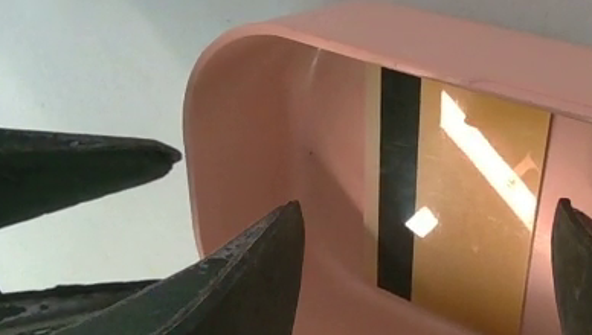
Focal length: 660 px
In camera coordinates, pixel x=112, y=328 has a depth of 0.086 m.
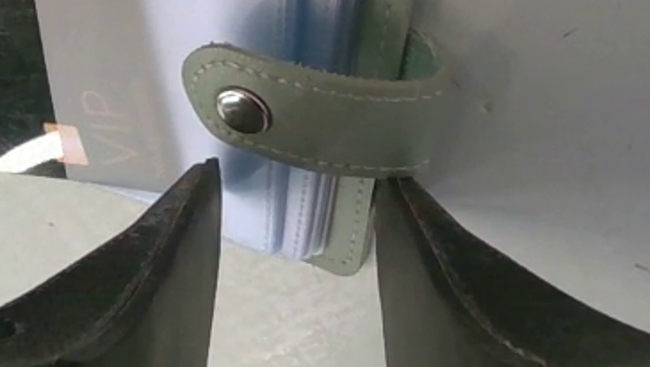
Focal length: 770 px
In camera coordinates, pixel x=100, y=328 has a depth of 0.075 m.
